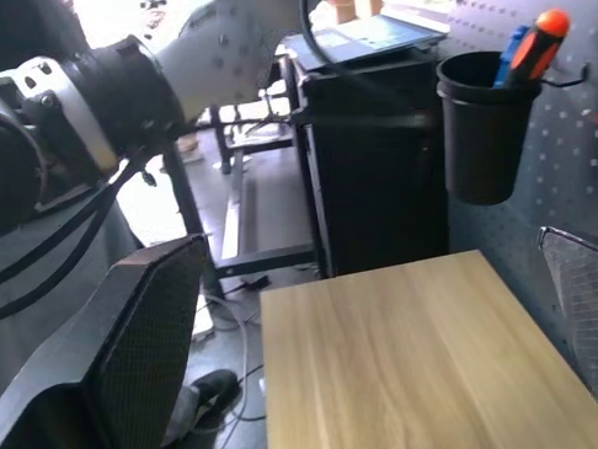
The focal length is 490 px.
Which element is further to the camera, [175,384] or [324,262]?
[324,262]

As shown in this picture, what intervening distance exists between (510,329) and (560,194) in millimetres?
153

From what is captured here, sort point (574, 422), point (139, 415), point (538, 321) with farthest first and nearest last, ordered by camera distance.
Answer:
point (538, 321)
point (574, 422)
point (139, 415)

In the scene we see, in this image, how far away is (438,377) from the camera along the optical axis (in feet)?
1.557

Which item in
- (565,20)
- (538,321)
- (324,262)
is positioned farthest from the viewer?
(324,262)

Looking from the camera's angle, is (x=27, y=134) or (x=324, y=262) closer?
(x=27, y=134)

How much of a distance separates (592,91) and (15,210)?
1.389 ft

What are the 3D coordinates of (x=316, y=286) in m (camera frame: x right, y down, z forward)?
(0.024, 0.080, 0.639)

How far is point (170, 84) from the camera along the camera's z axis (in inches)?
10.09

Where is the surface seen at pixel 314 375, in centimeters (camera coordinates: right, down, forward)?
(1.7, 15.7, 50.8)

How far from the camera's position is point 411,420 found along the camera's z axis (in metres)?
0.439

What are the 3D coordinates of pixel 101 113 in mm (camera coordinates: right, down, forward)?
(-99, -56, 246)

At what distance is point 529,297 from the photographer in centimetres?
56.3

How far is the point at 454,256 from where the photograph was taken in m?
0.636

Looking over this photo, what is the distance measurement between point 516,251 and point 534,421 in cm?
25.3

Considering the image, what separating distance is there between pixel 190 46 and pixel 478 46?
461 mm

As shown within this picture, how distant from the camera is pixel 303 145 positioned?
992 mm

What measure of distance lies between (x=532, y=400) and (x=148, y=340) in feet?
1.480

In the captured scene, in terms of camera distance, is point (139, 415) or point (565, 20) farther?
point (565, 20)

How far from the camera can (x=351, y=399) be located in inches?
18.61

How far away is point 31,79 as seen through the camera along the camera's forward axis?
0.777 feet

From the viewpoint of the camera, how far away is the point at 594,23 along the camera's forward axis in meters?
0.366
